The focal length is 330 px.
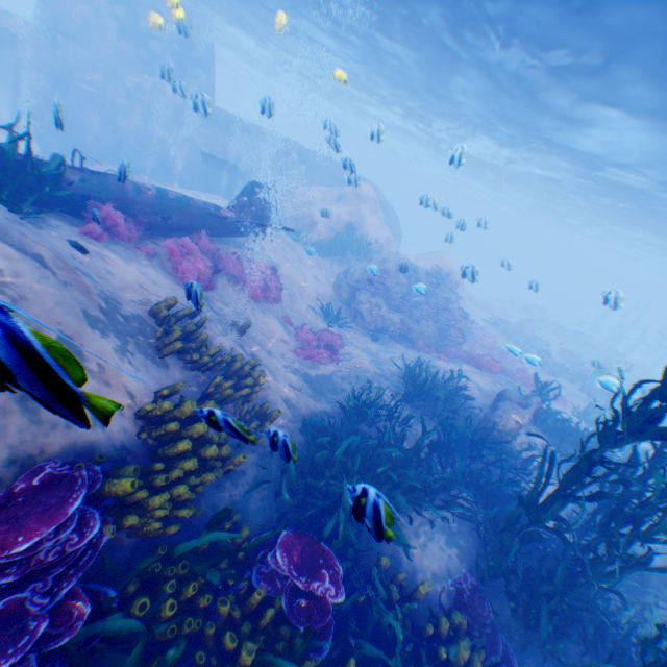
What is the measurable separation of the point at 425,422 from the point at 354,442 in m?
3.16

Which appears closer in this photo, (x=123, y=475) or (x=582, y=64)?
(x=123, y=475)

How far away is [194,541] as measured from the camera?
148 inches

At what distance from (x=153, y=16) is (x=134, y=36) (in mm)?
13676

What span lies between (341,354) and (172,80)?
11.0m

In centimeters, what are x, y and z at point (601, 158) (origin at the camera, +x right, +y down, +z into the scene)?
(1594, -1037, 1981)

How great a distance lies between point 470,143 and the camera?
29141mm

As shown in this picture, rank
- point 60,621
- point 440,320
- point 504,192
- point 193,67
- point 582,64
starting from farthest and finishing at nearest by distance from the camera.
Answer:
point 504,192
point 193,67
point 440,320
point 582,64
point 60,621

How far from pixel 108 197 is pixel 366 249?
15403 mm

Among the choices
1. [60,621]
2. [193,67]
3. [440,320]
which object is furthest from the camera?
[193,67]

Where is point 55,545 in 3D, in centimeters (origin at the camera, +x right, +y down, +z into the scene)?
(-253, 194, 304)

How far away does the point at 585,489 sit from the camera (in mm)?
9953

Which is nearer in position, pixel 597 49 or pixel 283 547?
pixel 283 547

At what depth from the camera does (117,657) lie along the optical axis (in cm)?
313

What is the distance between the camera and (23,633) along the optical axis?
264 cm

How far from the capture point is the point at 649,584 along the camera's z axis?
23.7 feet

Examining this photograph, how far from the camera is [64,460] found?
3686 mm

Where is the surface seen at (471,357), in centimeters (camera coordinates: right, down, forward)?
(616, 109, 1487)

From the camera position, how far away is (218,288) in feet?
32.0

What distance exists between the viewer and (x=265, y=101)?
9.81 meters

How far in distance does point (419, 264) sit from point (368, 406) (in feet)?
48.5

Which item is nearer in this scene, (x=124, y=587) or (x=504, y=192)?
(x=124, y=587)

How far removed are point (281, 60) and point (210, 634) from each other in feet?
132
